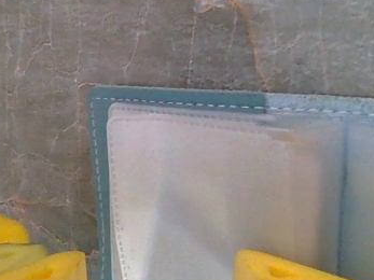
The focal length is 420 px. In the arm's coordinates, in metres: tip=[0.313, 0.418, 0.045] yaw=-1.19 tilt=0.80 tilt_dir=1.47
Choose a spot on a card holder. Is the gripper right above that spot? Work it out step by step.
Card holder: pixel (219, 180)
Where the gripper would land: (206, 245)
Offset right in the picture ≈ 0.004 m
Offset up in the picture ≈ 0.018 m
Picture right, in the arm's axes = (cos(yaw), sin(yaw)) = (cos(-1.19), sin(-1.19)) = (0.372, -0.928)
Picture up, in the arm's axes = (-sin(yaw), cos(yaw)) = (0.928, 0.372)
Move = offset right × picture right + offset up × picture up = 0.004 × (0.372, -0.928) + 0.018 × (0.928, 0.372) = (0.018, 0.003) m
Target = tip + move = (0.313, 0.418) + (0.018, 0.003) = (0.331, 0.421) m
Distance to move = √(0.018² + 0.003²) = 0.018 m
Lined up (within 0.02 m)? 0.018 < 0.02, so yes
